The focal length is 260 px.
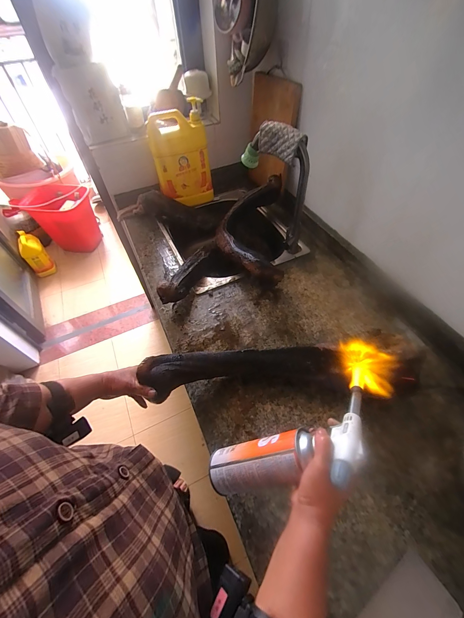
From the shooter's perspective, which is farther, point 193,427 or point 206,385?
point 193,427

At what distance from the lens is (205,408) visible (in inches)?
21.95

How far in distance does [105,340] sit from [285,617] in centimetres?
146.8

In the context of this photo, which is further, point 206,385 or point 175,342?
point 175,342

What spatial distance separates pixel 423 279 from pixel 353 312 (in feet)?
0.853

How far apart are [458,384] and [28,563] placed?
74.1 cm

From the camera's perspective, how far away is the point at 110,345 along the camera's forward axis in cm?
150.2

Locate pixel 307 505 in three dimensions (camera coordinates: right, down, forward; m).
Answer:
(0.086, 0.224, 0.300)

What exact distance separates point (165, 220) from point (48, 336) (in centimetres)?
112.5

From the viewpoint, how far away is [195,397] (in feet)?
1.880

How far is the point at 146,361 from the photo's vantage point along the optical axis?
1.642 feet

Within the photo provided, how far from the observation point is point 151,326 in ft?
5.036

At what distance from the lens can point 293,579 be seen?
259 millimetres

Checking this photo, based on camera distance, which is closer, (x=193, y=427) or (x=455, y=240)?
(x=455, y=240)

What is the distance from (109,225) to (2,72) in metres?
1.056

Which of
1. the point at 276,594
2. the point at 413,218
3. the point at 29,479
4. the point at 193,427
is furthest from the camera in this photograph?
the point at 193,427

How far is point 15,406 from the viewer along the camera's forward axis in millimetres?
342

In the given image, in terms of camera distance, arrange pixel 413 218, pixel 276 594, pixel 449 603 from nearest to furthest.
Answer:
pixel 276 594, pixel 449 603, pixel 413 218

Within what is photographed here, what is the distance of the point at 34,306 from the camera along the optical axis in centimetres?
165.5

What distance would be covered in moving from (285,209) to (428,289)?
0.527 metres

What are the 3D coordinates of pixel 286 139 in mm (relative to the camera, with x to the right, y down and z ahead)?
(130, -402, 624)

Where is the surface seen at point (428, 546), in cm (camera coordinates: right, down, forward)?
(31.3, 37.8, 41.9)

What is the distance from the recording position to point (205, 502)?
40.74 inches
